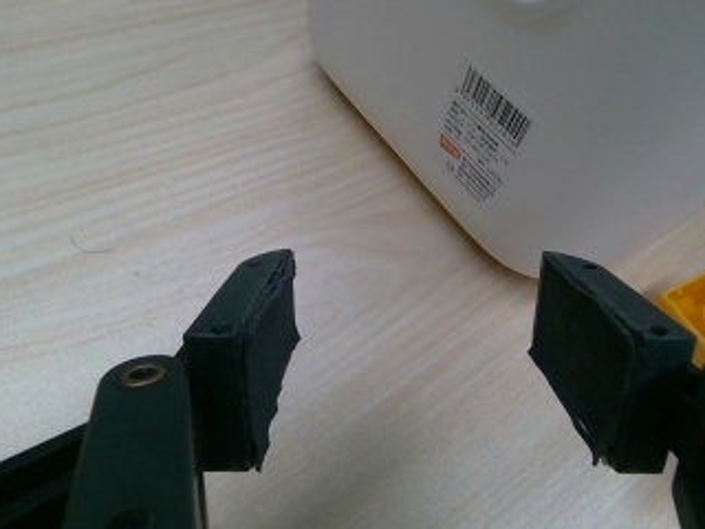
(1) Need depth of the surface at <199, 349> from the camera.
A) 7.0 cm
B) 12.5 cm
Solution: A
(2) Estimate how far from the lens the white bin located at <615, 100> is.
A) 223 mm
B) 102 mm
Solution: B
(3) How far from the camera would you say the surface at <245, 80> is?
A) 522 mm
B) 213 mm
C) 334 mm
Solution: B
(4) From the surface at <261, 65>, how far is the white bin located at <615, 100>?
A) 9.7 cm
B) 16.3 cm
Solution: B
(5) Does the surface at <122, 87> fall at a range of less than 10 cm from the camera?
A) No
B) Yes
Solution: A
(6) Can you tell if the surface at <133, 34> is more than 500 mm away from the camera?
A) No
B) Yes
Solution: A
